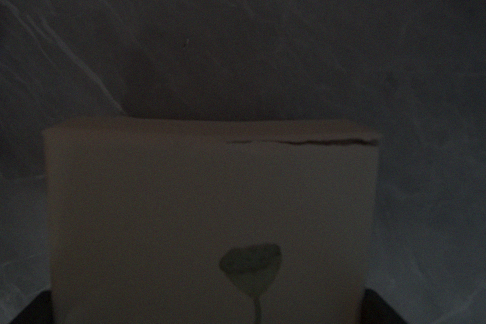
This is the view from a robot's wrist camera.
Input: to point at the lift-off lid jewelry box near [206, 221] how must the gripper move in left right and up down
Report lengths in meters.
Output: left 0.001 metres, up 0.027 metres
